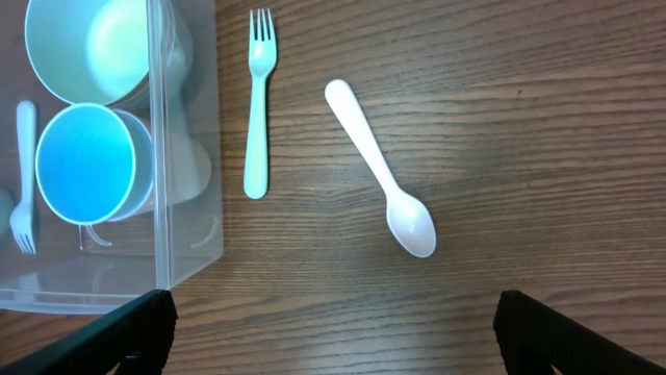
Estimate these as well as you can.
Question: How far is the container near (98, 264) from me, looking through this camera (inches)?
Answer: 12.9

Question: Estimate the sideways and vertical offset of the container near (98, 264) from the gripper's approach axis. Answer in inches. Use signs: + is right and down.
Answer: (-9.0, 5.3)

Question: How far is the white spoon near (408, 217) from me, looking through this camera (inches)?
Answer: 10.5

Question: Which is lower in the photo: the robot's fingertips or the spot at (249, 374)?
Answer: the spot at (249, 374)

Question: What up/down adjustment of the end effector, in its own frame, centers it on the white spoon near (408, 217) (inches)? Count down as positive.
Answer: 2.4

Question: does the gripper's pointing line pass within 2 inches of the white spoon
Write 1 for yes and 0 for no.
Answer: 0

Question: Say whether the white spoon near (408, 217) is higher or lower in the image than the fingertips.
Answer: higher

